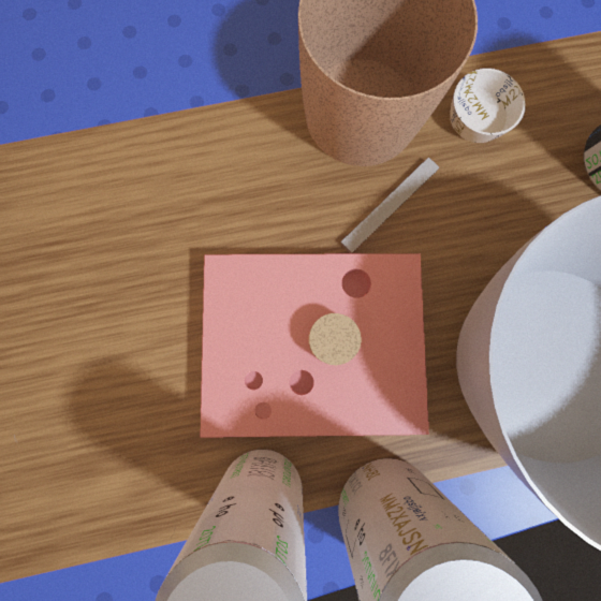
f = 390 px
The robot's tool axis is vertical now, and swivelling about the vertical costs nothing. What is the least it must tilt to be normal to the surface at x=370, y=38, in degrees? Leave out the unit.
84

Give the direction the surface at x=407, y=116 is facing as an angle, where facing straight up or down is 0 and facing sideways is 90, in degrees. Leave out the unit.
88

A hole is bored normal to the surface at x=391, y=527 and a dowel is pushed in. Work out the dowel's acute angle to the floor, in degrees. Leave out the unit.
0

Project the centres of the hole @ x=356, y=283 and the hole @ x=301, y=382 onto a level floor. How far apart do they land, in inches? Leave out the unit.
3

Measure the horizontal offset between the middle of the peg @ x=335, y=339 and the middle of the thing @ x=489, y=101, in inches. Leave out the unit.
8

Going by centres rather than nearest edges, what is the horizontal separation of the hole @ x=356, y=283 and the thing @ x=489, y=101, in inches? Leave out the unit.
6

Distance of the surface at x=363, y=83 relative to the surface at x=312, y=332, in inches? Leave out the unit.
8

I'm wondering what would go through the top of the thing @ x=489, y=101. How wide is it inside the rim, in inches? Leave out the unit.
2

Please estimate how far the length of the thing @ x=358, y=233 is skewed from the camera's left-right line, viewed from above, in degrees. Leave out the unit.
44

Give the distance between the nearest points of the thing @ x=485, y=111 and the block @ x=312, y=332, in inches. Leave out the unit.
4

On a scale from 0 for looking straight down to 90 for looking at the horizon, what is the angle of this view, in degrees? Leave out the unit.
7

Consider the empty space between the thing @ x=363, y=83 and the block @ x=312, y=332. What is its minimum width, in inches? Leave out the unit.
3

